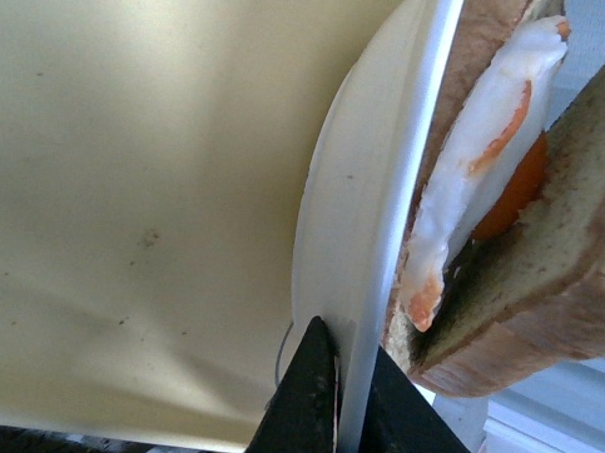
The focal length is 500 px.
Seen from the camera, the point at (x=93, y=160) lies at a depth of 9.2 centimeters.
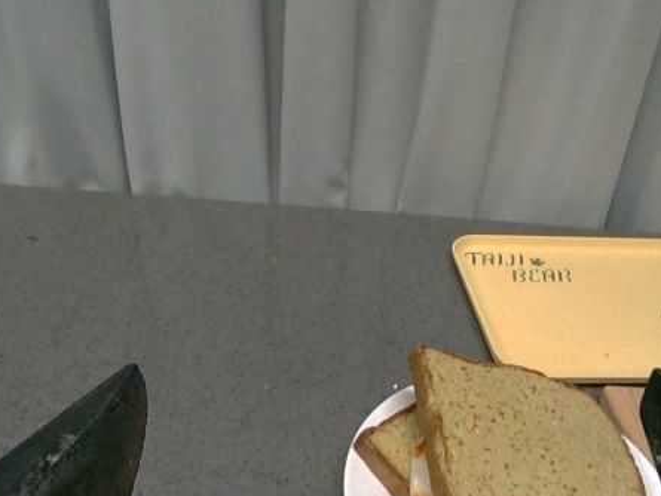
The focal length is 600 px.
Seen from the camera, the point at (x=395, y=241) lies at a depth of 68.3 centimeters.
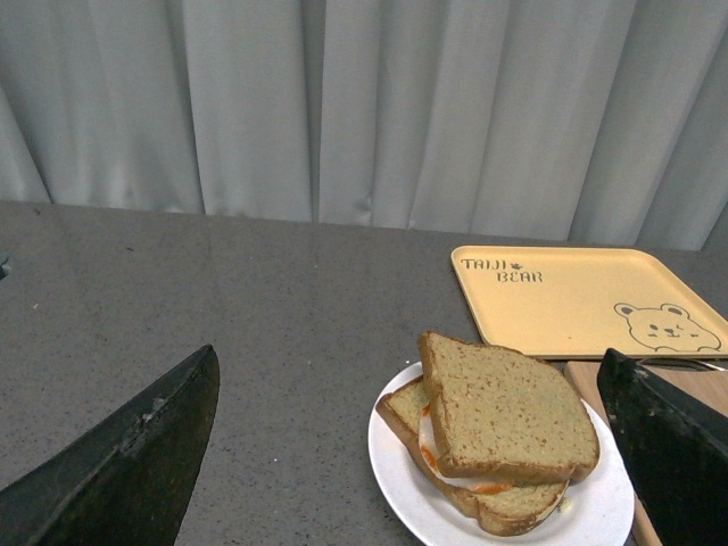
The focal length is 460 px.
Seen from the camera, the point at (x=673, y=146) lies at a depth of 63.8 centimeters.
